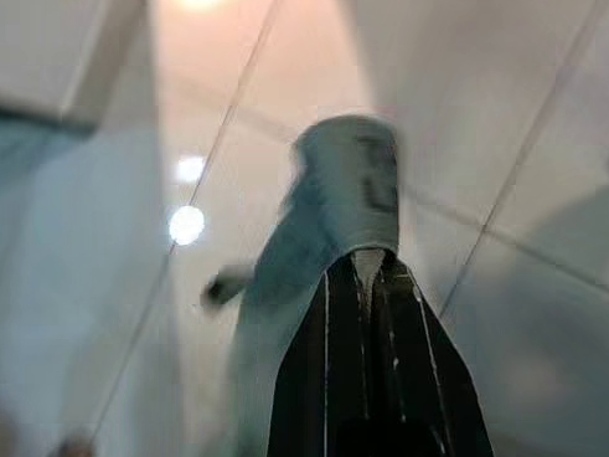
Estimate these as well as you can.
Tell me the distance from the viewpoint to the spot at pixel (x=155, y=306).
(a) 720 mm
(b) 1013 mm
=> b
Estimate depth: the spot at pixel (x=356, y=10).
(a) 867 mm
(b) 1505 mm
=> a
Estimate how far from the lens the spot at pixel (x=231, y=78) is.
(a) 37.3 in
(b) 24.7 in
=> a
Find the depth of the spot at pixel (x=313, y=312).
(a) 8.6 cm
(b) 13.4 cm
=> a
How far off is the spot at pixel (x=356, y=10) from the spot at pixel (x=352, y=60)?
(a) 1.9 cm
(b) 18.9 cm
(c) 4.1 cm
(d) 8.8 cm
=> d
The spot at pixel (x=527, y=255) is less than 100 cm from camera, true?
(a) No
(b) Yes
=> b
